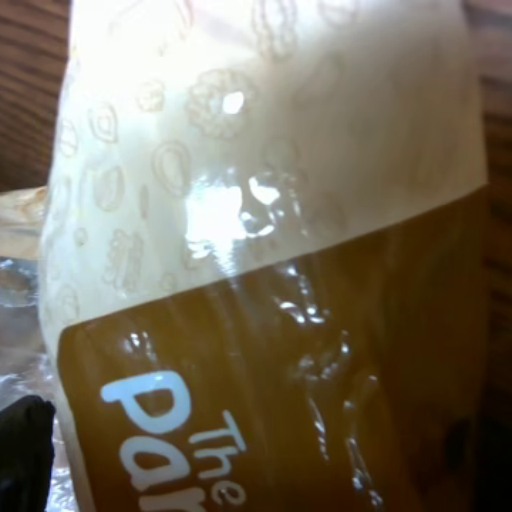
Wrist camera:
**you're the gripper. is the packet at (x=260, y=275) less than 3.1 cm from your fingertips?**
No

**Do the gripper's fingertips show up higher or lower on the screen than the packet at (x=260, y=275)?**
Lower

